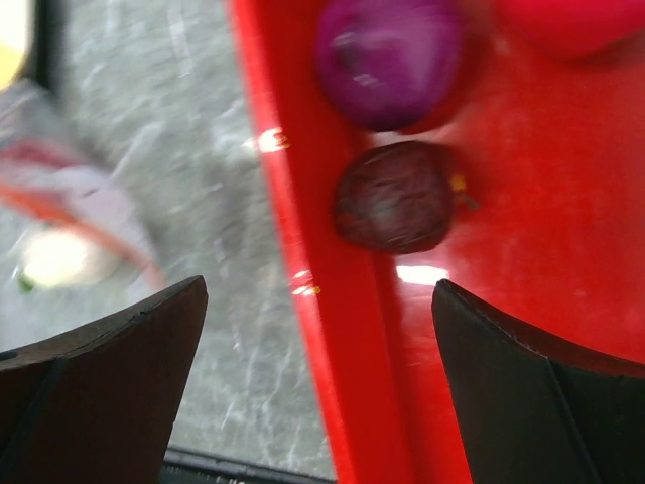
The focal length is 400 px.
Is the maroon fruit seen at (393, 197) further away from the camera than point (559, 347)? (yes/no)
yes

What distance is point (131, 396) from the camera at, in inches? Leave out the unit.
3.8

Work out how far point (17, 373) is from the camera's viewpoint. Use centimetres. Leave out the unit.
6.3

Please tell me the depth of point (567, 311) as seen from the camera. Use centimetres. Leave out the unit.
22.8

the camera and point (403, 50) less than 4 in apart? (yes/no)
no

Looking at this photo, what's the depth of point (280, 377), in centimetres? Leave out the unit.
32.9

